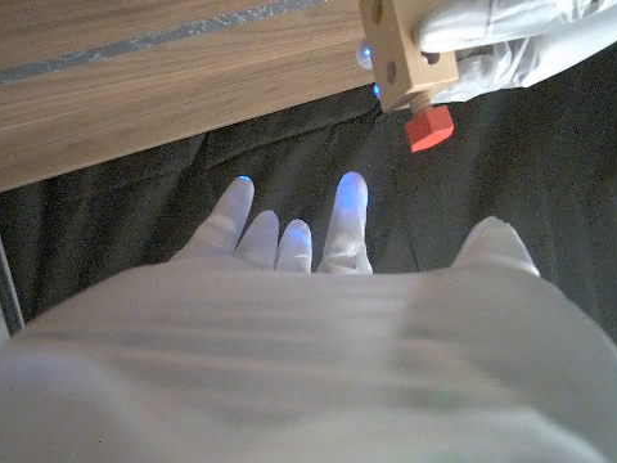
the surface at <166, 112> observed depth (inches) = 17.5
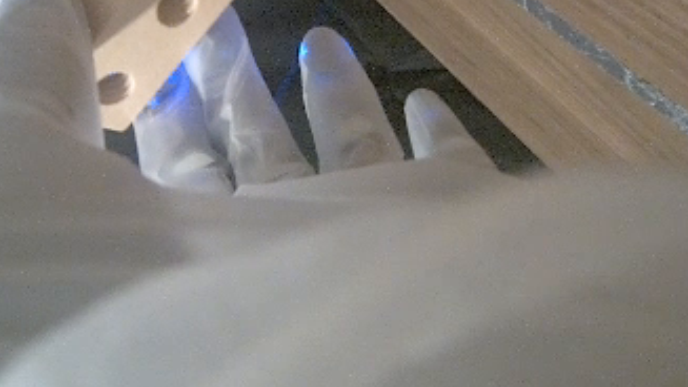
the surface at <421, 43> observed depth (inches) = 22.1
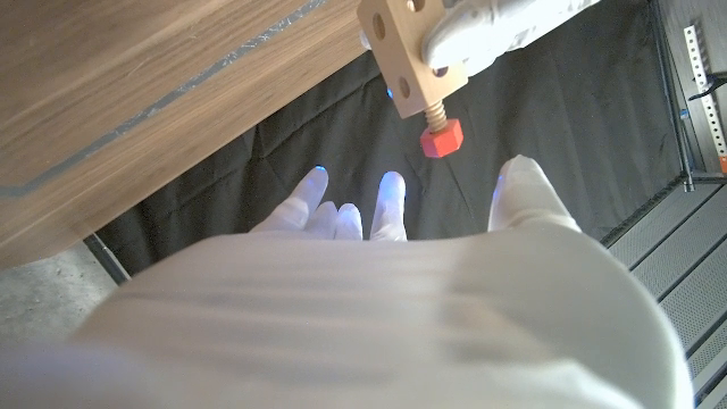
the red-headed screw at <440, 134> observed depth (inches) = 5.5
